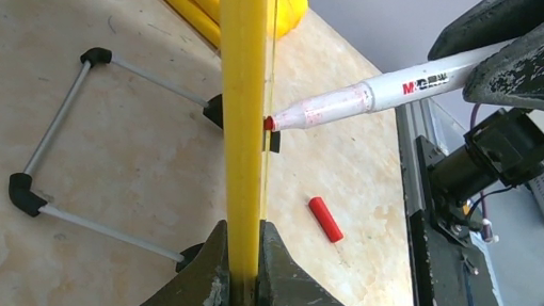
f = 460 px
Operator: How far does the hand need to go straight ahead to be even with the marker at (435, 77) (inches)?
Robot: 0.9 inches
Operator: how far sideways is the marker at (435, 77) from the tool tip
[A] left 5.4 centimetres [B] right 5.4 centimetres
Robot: B
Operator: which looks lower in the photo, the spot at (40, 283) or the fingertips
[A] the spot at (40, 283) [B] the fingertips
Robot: A
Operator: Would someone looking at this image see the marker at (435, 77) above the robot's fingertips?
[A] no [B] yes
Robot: B
